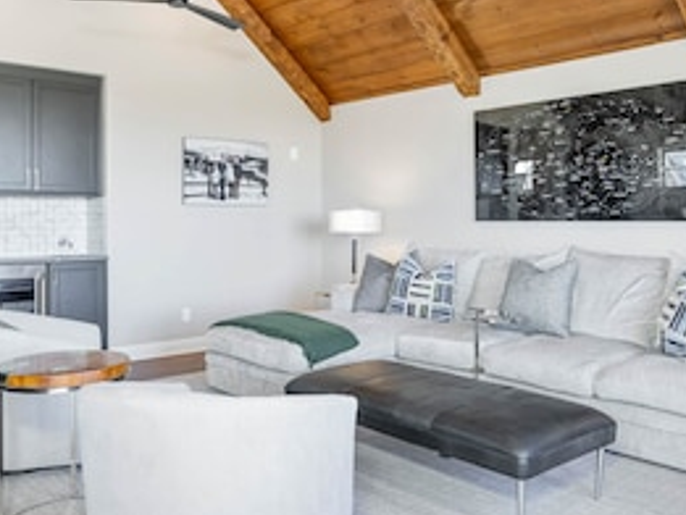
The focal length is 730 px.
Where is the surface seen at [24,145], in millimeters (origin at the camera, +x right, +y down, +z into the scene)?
(-2516, -901, 5843)

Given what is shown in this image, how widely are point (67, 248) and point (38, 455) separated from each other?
9.92ft

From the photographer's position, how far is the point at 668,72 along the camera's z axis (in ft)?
15.7

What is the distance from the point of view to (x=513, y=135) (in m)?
5.75

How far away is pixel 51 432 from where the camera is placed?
12.0ft

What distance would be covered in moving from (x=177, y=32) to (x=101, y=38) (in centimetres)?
72

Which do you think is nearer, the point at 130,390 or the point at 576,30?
the point at 130,390

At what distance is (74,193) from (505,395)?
170 inches

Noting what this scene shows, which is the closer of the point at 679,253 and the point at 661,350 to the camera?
the point at 661,350

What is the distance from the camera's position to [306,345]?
4.43 m

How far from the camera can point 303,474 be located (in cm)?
215

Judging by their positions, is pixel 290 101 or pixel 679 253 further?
pixel 290 101

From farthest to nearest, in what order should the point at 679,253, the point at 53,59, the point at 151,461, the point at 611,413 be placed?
the point at 53,59 → the point at 679,253 → the point at 611,413 → the point at 151,461

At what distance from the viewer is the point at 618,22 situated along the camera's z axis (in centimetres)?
484

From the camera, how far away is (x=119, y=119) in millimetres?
6278

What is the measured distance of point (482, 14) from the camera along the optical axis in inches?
214

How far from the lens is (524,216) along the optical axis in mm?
5715

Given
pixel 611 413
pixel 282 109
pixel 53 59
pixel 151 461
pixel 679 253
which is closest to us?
pixel 151 461

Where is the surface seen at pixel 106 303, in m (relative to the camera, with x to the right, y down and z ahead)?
(-1.99, 0.37, 6.28)

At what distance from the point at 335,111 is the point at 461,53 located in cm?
203

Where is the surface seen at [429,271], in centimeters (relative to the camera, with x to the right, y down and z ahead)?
(67, 10, 550)

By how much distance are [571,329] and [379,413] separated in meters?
1.95

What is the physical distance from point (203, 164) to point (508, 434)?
184 inches
